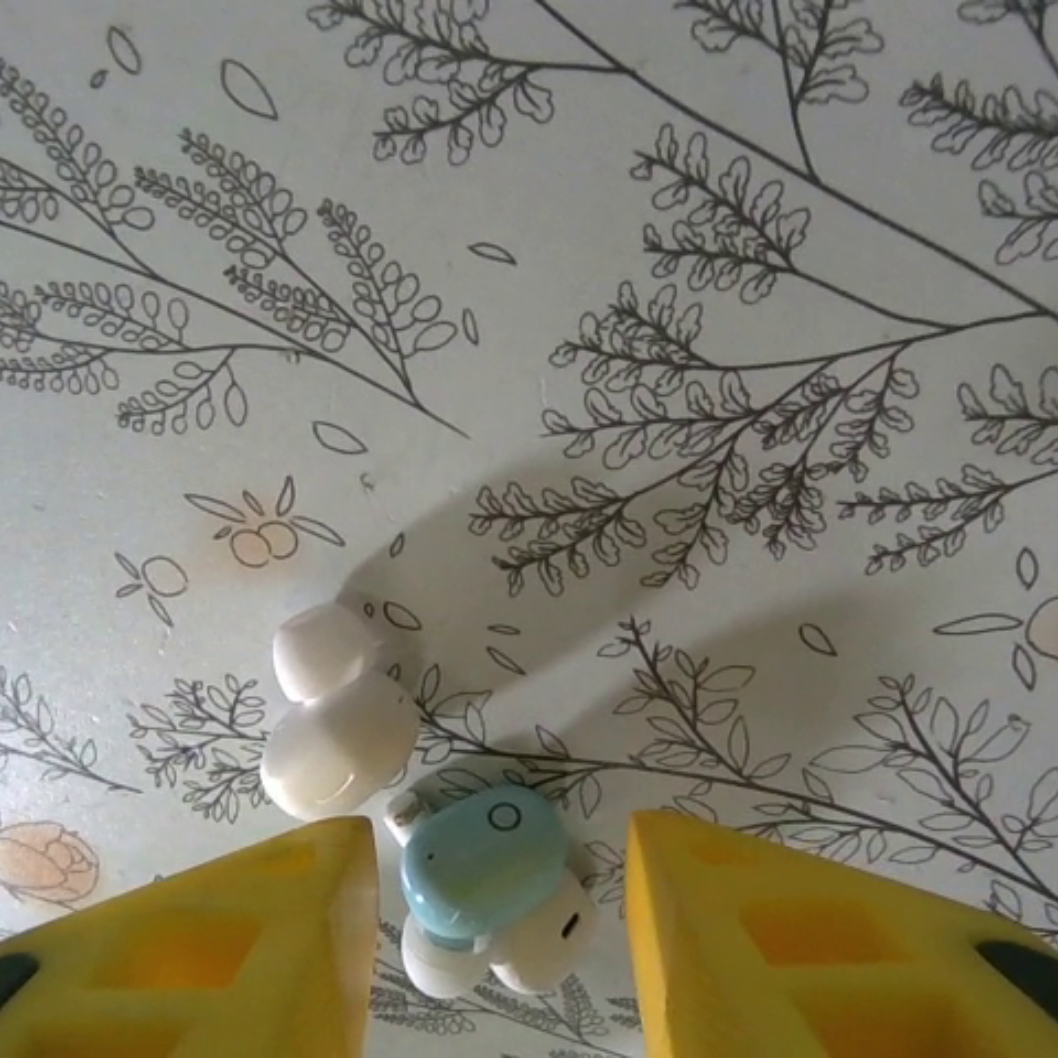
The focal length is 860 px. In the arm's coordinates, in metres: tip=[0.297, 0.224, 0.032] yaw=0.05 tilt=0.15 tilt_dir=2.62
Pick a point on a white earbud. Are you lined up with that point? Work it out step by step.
White earbud: at (336, 741)
Spot straight below the gripper: (520, 745)
Gap right in the image: about -0.022 m
Gap up in the image: about 0.006 m
Image right, in the arm's axes = (cos(yaw), sin(yaw)) = (cos(0.05), sin(0.05)) = (0.999, 0.050)
Image up, in the arm's axes = (-sin(yaw), cos(yaw)) = (-0.050, 0.999)
Move = gap right * image right + gap up * image up = -0.022 * (0.999, 0.050) + 0.006 * (-0.050, 0.999) = (-0.022, 0.005) m
Goal = tip + move = (0.297, 0.224) + (-0.022, 0.005) = (0.275, 0.229) m
Distance to move = sqrt((-0.022)^2 + 0.005^2) = 0.023 m
Lined up (within 0.02 m)? 0.023 >= 0.02, so no
